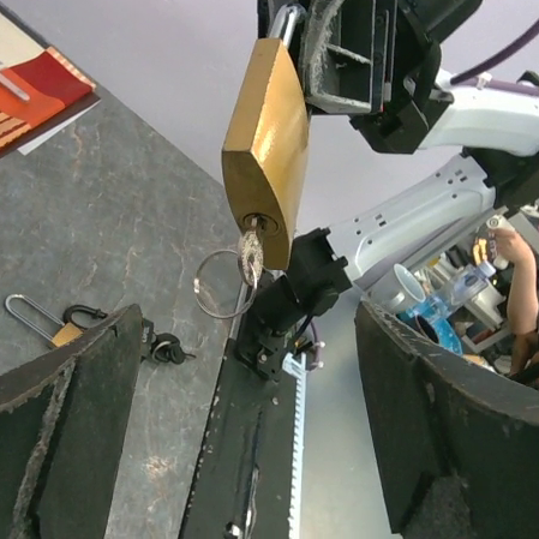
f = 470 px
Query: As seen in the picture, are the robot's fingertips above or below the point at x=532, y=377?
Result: Above.
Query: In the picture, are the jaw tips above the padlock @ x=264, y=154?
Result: No.
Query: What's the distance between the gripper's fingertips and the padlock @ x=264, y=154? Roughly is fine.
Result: 0.05 meters.
